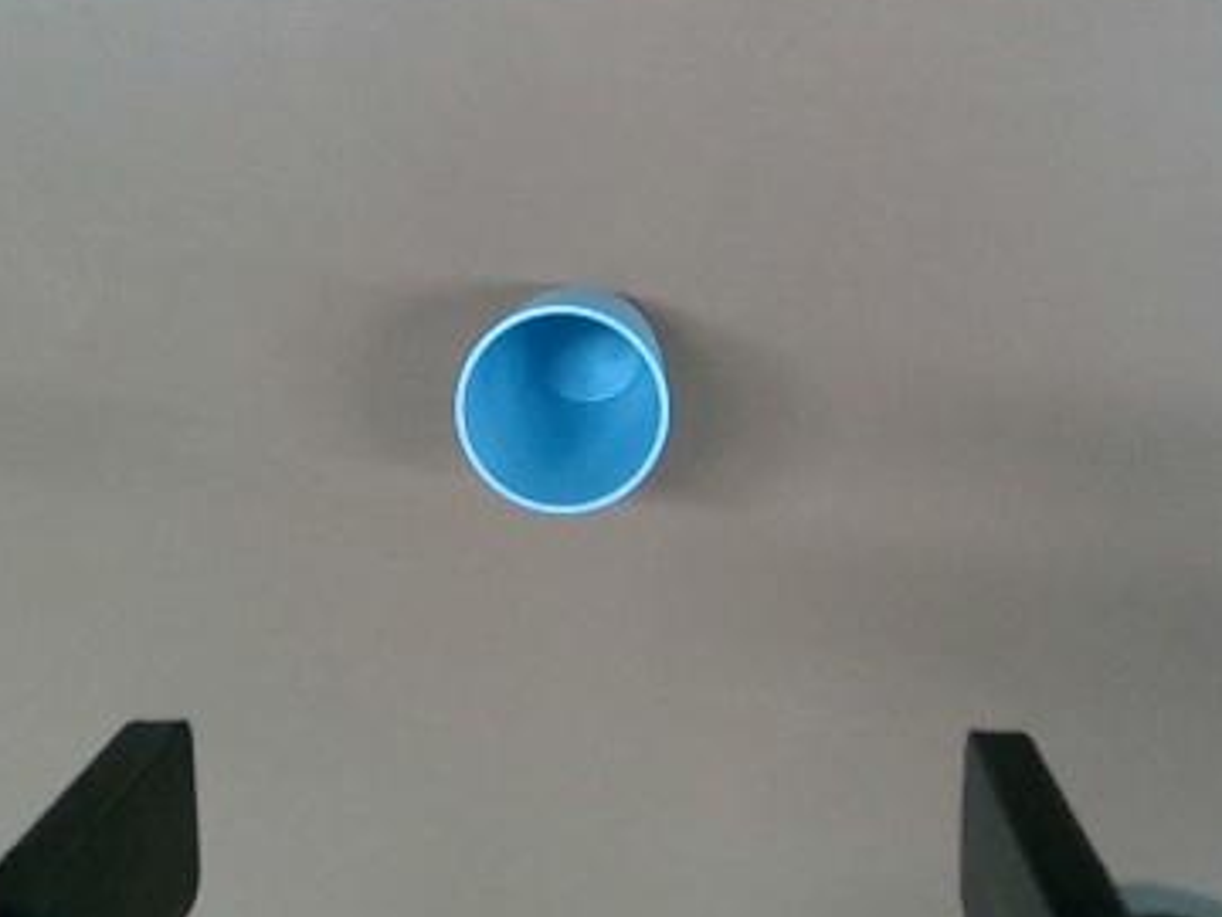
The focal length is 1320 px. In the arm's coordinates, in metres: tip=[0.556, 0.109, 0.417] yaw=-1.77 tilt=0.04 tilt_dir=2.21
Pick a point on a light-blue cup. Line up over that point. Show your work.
Light-blue cup: pixel (568, 378)
Spot straight below the gripper: (668, 279)
Gap right in the image: about -0.045 m
Gap up in the image: about -0.044 m
Image right, in the arm's axes = (cos(yaw), sin(yaw)) = (cos(-1.77), sin(-1.77)) = (-0.198, -0.980)
Image up, in the arm's axes = (-sin(yaw), cos(yaw)) = (0.980, -0.198)
Move = gap right * image right + gap up * image up = -0.045 * (-0.198, -0.980) + (-0.044) * (0.980, -0.198) = (-0.034, 0.053) m
Goal = tip + move = (0.556, 0.109) + (-0.034, 0.053) = (0.522, 0.162) m
Distance to move = sqrt((-0.034)^2 + 0.053^2) = 0.063 m
Lined up already (within 0.02 m)? 0.063 >= 0.02, so no
